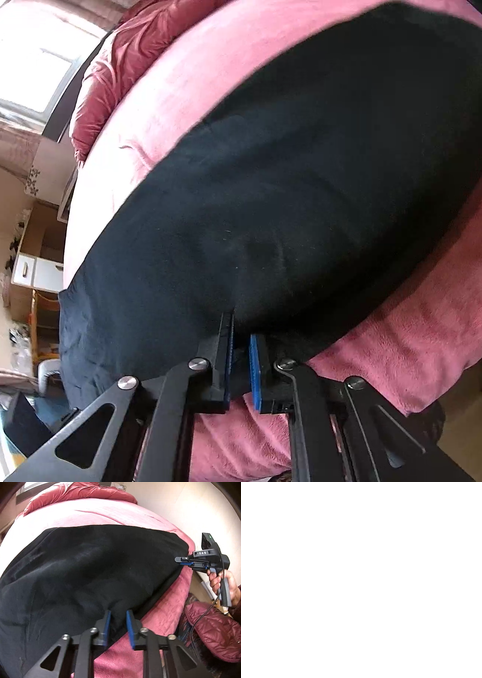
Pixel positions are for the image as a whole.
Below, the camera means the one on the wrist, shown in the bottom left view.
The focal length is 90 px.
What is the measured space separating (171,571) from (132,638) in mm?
221

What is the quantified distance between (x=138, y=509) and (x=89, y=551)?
38.29 inches

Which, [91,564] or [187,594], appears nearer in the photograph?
[91,564]

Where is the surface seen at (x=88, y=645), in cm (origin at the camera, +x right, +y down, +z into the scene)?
(-2.1, 4.2, 5.5)

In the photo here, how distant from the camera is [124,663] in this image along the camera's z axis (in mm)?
121

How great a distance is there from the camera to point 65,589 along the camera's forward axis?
0.13m

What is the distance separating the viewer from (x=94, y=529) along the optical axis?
0.19m

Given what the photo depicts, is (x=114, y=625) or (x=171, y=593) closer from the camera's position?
(x=114, y=625)

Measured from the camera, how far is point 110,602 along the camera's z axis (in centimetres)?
14.3

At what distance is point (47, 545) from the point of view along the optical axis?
5.80 inches

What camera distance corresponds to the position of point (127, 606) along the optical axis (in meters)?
0.14

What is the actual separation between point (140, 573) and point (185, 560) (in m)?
0.20

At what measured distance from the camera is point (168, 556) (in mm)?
247

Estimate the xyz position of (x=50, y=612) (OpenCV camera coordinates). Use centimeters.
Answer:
(-10.1, 3.8, 10.7)

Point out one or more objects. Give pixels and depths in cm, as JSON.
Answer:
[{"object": "fuzzy pink fleece blanket", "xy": [164, 602], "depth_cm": 19.8}]

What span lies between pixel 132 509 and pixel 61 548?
2.660ft

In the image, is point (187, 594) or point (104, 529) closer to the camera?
point (104, 529)

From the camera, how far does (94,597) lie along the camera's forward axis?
141mm
